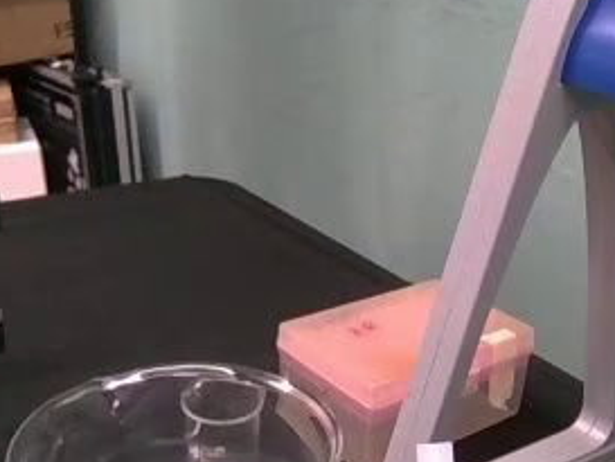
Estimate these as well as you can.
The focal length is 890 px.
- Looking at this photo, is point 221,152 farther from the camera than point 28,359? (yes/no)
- Yes
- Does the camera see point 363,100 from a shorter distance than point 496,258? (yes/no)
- No
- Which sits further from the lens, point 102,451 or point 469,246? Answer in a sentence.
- That would be point 469,246.
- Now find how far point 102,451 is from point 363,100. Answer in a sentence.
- The distance is about 910 mm.
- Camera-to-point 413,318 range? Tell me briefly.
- Close to 482 mm.
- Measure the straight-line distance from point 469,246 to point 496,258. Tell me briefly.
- ~12 mm
